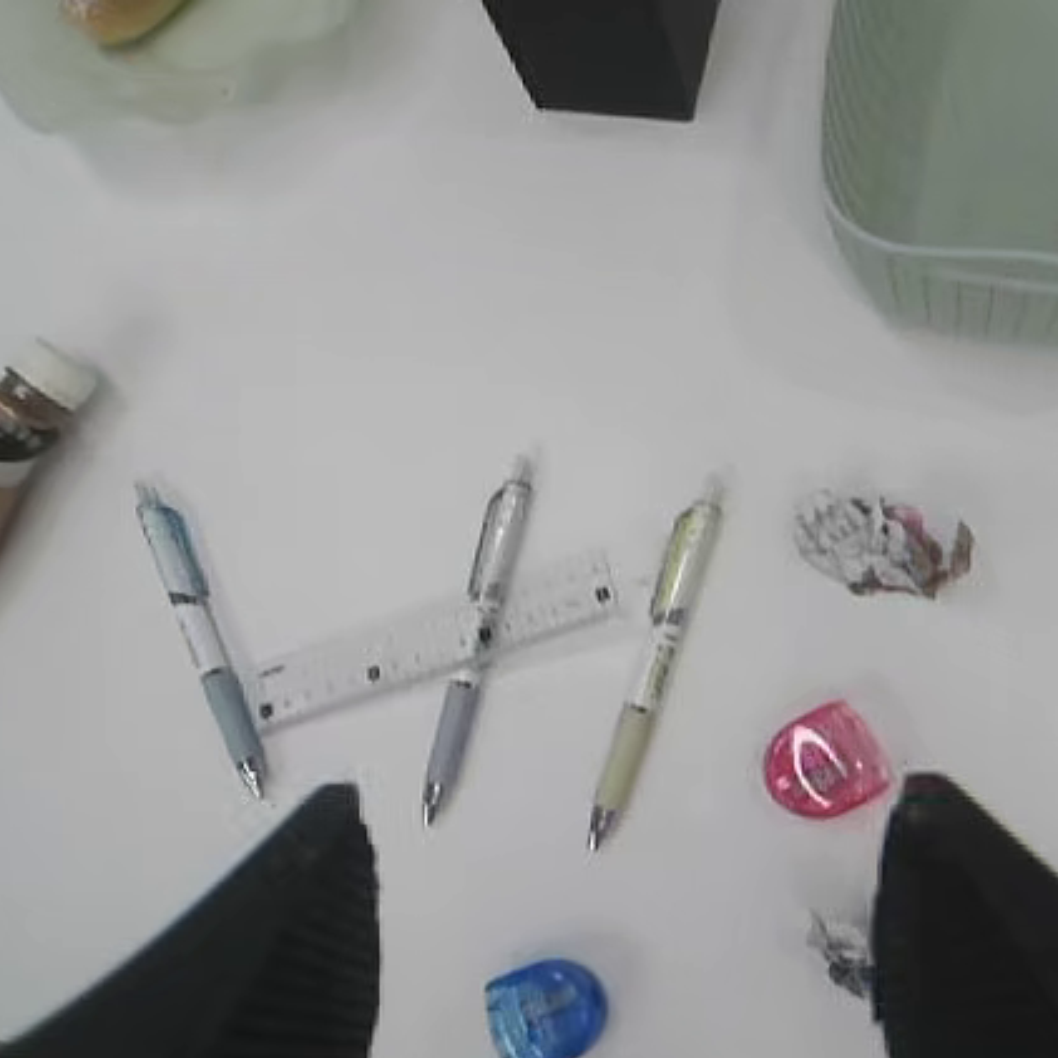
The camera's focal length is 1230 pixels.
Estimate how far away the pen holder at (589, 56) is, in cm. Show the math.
True span ≈ 7.8 cm
Opposite edges: (513, 60), (704, 60)
Apparent span = 704 − 513 = 191 px
Distance = focal length × true span ÷ apparent span = 1230 × 7.8 ÷ 191 = 50.2 cm
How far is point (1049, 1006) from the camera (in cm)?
7.9
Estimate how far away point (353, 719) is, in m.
0.492
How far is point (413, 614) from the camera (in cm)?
49.3
